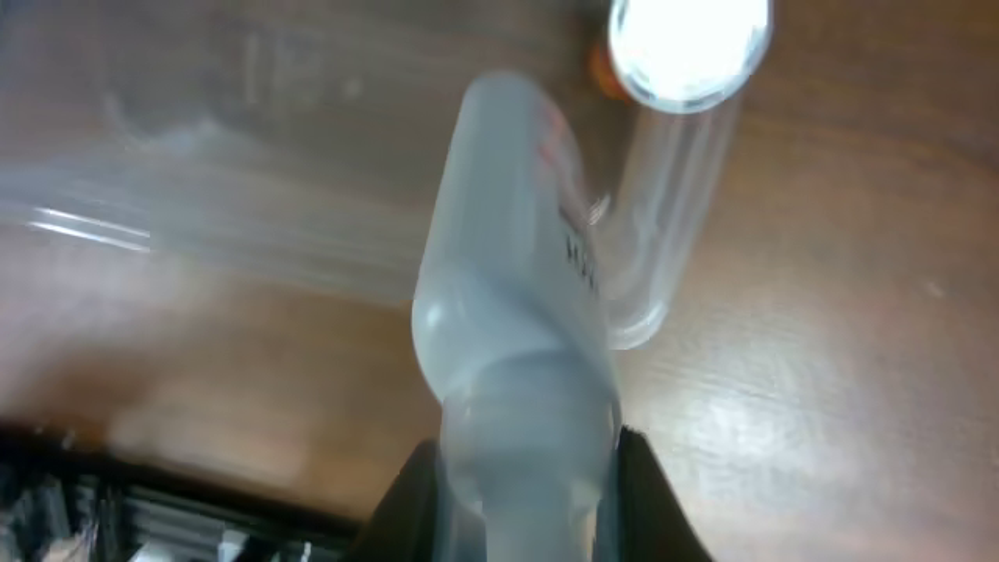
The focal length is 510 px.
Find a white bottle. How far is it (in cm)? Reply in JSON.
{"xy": [508, 314], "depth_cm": 8.7}
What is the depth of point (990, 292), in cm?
26.3
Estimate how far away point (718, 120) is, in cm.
25.2
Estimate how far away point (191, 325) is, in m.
0.341
